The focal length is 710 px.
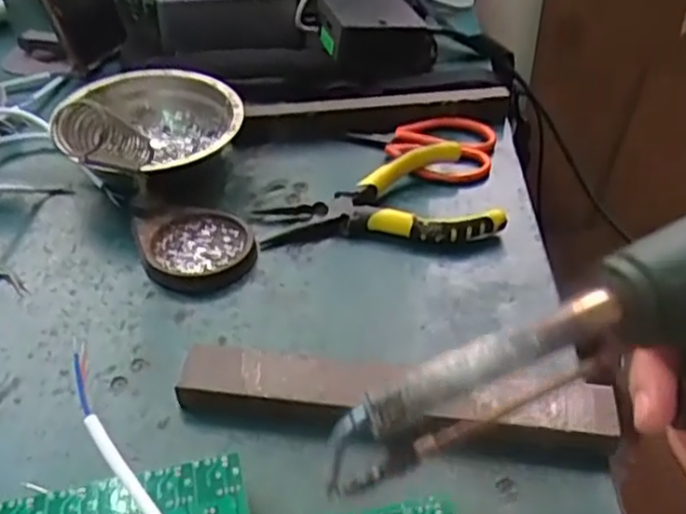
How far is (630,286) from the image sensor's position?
0.697 feet

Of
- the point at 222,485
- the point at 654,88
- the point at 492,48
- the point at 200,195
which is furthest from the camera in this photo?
the point at 654,88

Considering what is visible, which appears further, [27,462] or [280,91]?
[280,91]

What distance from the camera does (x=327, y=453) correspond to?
33.6cm

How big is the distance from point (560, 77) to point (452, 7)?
0.558 ft

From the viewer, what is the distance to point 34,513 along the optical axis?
0.296m

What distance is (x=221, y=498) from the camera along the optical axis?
30.0 cm

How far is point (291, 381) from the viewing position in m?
0.348

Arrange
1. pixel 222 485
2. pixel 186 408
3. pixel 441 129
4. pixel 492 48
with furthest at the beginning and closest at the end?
pixel 492 48 > pixel 441 129 > pixel 186 408 > pixel 222 485

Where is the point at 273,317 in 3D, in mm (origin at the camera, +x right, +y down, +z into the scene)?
(-39, 34, 401)

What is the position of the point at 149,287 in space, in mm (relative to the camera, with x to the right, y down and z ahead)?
(-115, 18, 422)

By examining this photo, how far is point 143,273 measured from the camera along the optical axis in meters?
0.430

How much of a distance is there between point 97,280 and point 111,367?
0.236 feet

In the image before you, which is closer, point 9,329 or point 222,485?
point 222,485

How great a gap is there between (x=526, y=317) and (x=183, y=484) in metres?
0.205

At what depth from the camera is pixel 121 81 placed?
0.524 meters

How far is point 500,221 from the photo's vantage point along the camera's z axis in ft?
1.445

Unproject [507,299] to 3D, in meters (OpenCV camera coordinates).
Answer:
(0.095, 0.024, 0.407)

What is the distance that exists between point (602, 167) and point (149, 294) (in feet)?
2.085

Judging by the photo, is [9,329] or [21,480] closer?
[21,480]

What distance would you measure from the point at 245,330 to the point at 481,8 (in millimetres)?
483

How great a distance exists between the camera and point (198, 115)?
1.734ft
